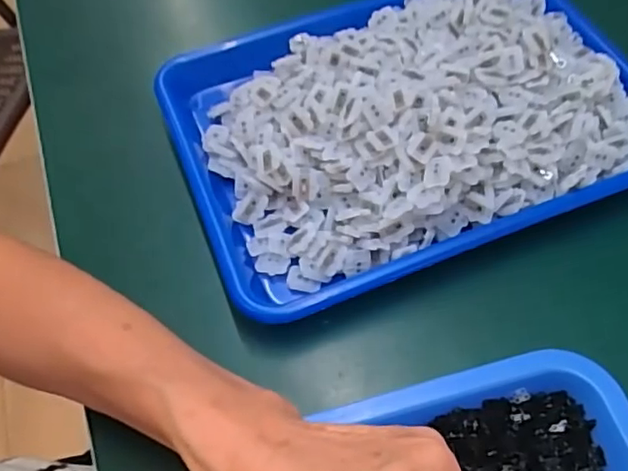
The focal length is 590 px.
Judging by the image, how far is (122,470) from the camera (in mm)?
338

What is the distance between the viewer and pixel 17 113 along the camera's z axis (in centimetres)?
100.3

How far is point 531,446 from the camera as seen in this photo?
0.301 m

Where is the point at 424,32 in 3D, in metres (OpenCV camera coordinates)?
(0.084, -0.151, 0.448)

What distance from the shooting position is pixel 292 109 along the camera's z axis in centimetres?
40.7

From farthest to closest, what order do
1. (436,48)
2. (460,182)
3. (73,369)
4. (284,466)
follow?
(436,48), (460,182), (73,369), (284,466)

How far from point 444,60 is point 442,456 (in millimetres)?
286

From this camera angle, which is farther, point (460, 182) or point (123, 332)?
point (460, 182)

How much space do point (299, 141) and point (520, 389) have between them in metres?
0.209

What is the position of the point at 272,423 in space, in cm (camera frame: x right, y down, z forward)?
(-1.6, 7.8, 24.2)

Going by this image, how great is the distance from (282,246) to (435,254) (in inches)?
3.92

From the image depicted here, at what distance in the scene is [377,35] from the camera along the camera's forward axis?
45.0cm

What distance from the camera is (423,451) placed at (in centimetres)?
20.9

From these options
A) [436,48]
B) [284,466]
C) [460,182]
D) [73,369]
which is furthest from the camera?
[436,48]

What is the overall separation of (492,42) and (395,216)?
0.531ft

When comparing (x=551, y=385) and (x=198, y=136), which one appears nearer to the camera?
(x=551, y=385)

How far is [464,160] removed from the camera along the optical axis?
0.358 metres

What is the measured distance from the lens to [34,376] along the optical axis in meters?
0.307

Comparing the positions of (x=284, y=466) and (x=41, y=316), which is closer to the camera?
(x=284, y=466)

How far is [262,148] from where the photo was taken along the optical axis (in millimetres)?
410

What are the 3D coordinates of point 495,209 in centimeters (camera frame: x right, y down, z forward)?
(11.7, -1.7, 37.3)

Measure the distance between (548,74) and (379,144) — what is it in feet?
0.461

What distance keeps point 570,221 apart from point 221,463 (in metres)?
0.262
